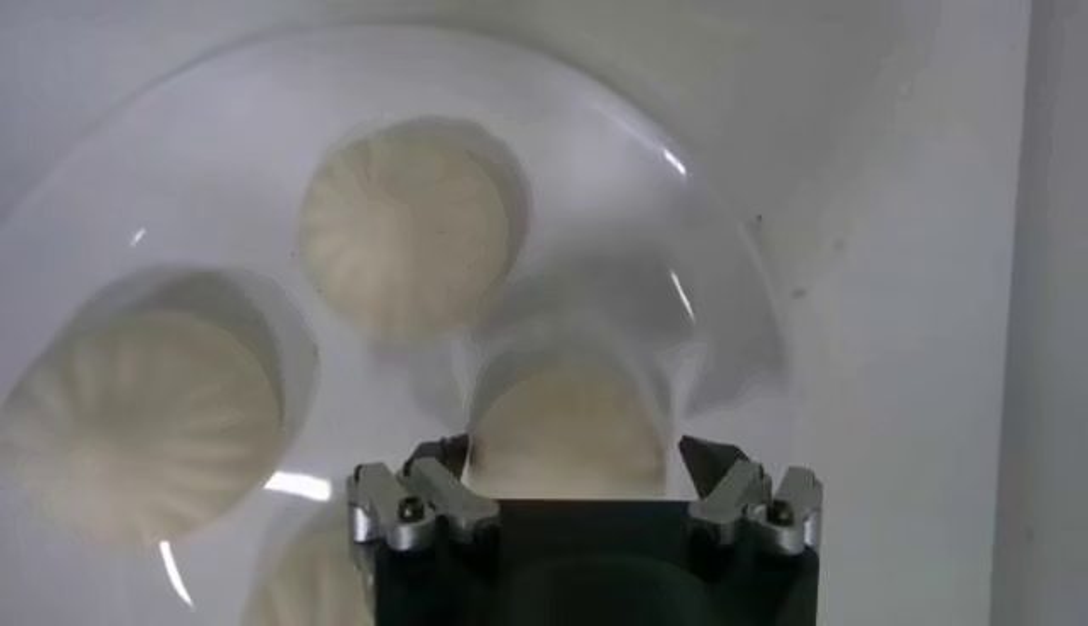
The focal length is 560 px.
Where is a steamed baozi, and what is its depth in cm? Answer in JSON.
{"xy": [141, 429], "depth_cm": 20.9}
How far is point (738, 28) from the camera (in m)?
0.270
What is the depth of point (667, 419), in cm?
25.6
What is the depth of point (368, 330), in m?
0.227
